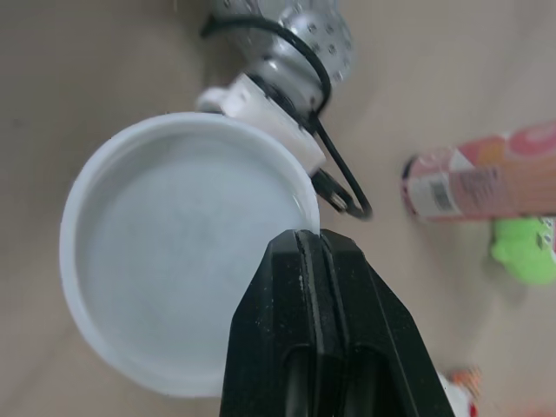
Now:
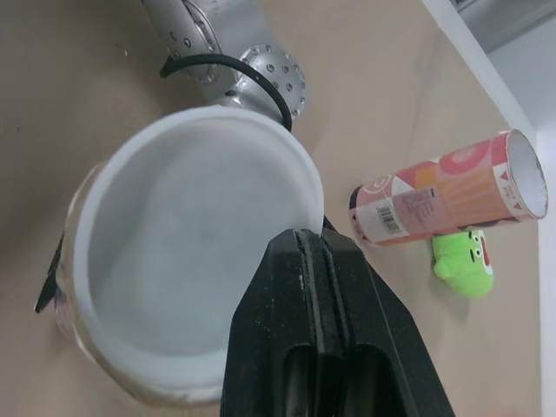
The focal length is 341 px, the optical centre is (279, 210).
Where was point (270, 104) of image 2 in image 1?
[308, 69]
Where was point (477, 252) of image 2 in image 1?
[546, 238]
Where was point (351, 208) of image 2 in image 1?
[403, 178]
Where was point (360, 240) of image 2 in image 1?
[409, 214]
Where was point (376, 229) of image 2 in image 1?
[427, 205]
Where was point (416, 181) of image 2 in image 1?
[478, 158]
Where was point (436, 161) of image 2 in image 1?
[506, 137]
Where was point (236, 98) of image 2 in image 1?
[272, 62]
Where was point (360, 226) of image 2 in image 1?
[410, 199]
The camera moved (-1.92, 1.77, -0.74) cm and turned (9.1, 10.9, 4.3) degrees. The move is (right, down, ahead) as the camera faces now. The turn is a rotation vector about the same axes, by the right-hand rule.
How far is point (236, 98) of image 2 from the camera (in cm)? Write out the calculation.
In image 1: (272, 62)
Lens distortion: small
With the camera's turn undone = (272, 62) rotated by (-9.1, -10.9, -4.3) degrees = (199, 123)
Shift in x = 199 - 236 = -37 px
Pixels from centre = 199 - 279 = -80 px
Depth = (focal length * move right - pixels from centre * move ahead) / shift = (341 * (-1.92) - (-80) * (-0.74)) / (-37) = (-654.72 - 59.2) / (-37) = -713.92 / (-37) = 19.3 cm
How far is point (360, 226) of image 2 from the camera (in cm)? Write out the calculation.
In image 1: (410, 199)
Lens distortion: small
With the camera's turn undone = (410, 199) rotated by (-9.1, -10.9, -4.3) degrees = (341, 246)
Shift in y = 246 - 226 = 20 px
Pixels from centre = 246 - 210 = 36 px
Depth = (focal length * move down - pixels from centre * move ahead) / shift = (341 * 1.77 - 36 * (-0.74)) / 20 = (603.57 - (-26.64)) / 20 = 630.21 / 20 = 31.5 cm
